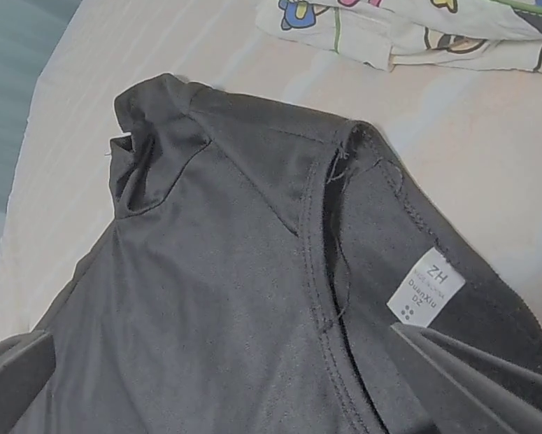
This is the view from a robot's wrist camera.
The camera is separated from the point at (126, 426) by 248 mm.
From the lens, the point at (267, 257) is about 202 mm away.
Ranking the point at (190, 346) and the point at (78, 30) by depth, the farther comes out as the point at (78, 30).
